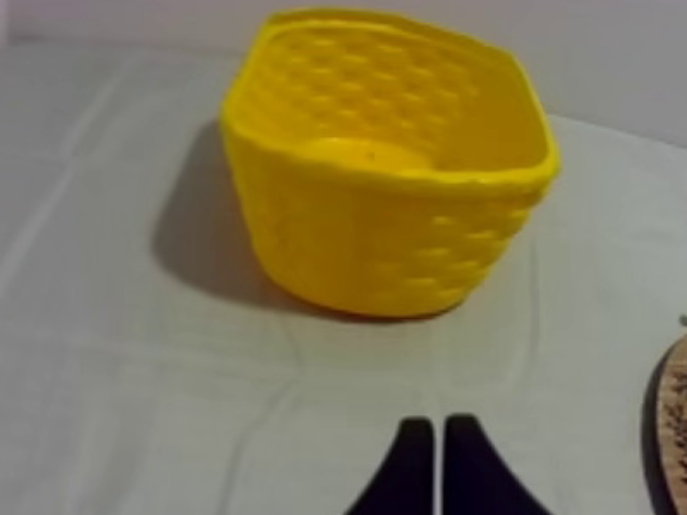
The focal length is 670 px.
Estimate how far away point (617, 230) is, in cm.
55.4
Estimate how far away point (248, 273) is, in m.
0.418
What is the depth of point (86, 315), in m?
0.361
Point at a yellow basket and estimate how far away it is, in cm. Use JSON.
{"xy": [390, 150], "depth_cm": 53.7}
